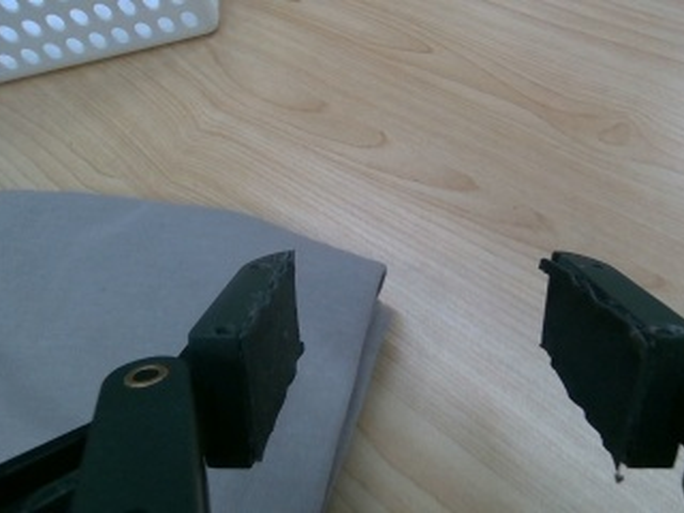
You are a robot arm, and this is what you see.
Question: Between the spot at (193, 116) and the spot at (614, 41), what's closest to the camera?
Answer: the spot at (614, 41)

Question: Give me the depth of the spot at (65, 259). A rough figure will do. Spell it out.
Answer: twenty centimetres

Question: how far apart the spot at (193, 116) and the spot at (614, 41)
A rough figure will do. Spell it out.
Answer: twenty-three centimetres

